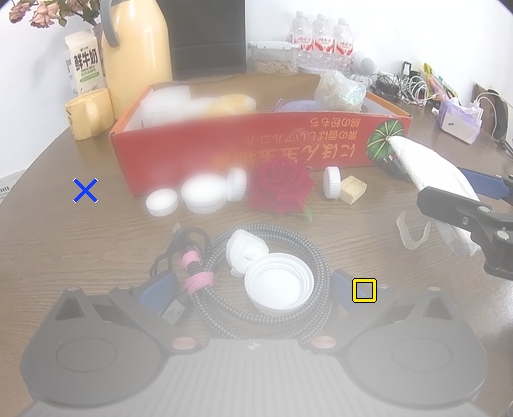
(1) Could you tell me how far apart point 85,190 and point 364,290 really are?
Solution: 0.295m
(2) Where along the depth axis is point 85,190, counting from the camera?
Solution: 0.234m
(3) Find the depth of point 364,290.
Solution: 0.101m
